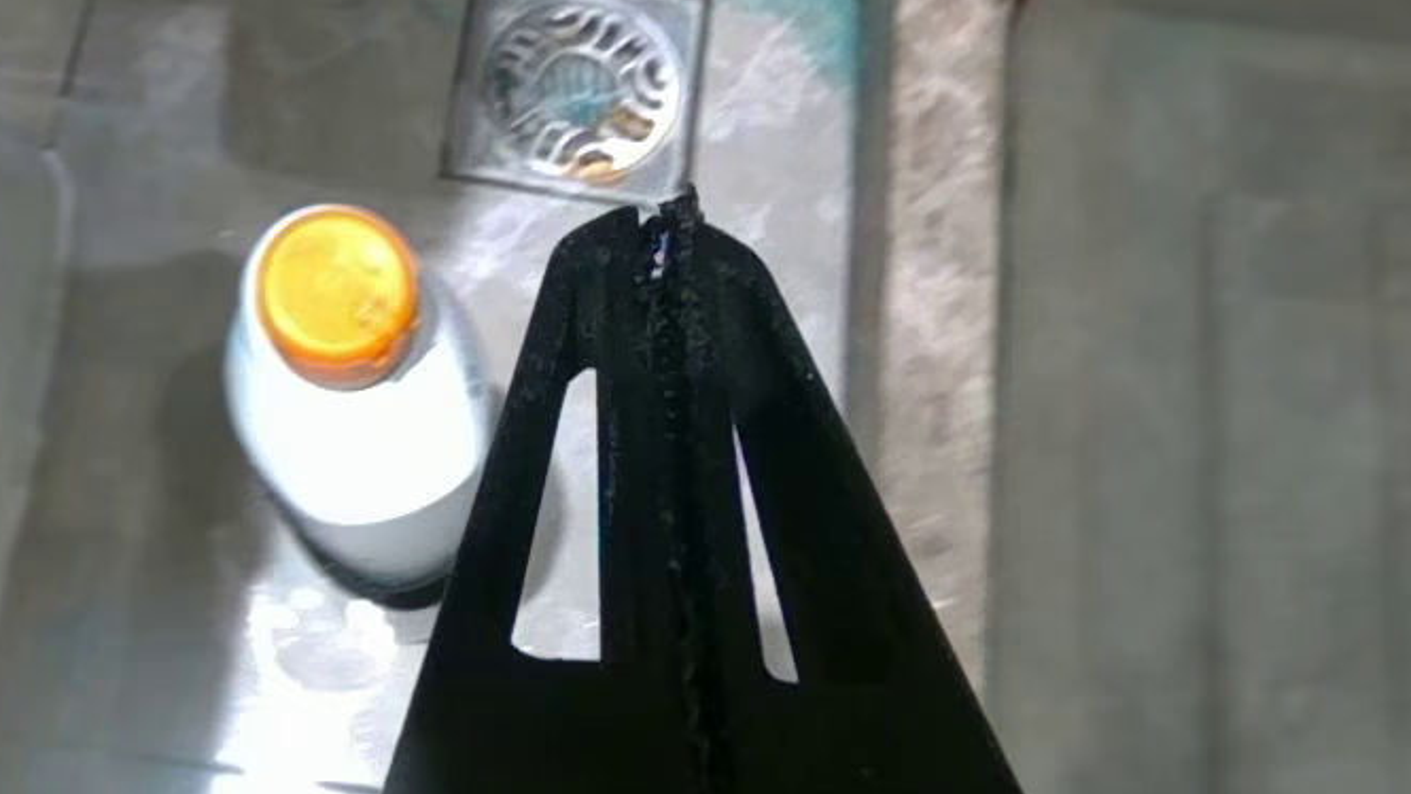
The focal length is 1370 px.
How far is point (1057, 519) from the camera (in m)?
0.472
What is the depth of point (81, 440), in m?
0.526
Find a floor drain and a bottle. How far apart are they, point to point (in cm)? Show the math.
Floor drain: at (582, 79), depth ~ 57.9 cm
Bottle: at (353, 395), depth ~ 27.6 cm
Gap across the image ~ 13.3 cm
Depth gap = 57.9 - 27.6 = 30.3 cm
Distance = sqrt(gap across the image**2 + depth gap**2) = sqrt(13.3**2 + 30.3**2) = 33.1 cm
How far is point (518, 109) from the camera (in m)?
0.574
